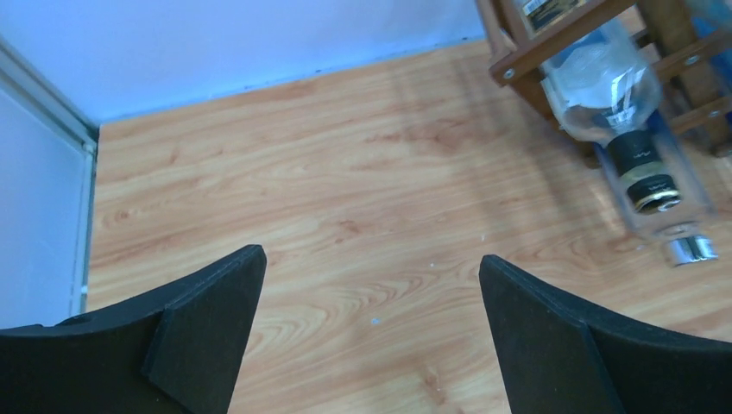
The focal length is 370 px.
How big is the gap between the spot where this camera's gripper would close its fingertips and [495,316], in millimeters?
51

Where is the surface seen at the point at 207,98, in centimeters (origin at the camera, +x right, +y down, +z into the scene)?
(-22.9, -15.6, 51.4)

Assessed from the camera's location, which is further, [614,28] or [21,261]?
[21,261]

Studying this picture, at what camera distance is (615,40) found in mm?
276

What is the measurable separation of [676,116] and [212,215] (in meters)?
0.509

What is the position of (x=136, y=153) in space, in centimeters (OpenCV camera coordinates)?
(-30.3, -7.4, 47.5)

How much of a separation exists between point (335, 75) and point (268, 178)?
7.20 inches

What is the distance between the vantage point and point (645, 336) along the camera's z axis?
0.224 feet

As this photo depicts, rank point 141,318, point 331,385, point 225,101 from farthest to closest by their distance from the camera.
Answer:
point 225,101, point 331,385, point 141,318

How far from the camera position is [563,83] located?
0.294 m

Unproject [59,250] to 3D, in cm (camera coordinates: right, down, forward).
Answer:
(-35.9, 4.5, 42.2)

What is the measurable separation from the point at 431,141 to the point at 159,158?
34.4cm

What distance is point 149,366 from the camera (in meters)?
0.076

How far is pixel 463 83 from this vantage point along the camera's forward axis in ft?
1.670

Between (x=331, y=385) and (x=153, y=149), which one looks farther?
(x=153, y=149)

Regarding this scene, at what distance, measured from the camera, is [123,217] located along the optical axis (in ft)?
1.417

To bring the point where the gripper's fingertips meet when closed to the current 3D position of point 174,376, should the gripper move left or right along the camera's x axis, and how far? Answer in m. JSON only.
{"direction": "left", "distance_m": 0.045}

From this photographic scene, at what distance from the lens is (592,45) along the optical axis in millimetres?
282

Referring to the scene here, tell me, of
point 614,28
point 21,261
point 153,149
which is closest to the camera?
point 614,28

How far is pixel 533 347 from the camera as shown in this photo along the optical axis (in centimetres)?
9.8

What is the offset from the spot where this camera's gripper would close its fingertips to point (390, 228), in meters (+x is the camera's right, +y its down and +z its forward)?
(0.021, 0.001, 0.265)

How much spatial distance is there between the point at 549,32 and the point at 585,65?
0.041m

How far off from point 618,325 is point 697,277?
1.356ft

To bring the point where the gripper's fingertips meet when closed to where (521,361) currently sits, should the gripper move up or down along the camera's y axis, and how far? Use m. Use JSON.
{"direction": "down", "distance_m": 0.025}

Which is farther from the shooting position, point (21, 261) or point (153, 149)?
point (153, 149)

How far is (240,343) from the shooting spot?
4.96 inches

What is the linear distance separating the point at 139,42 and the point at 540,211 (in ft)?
1.679
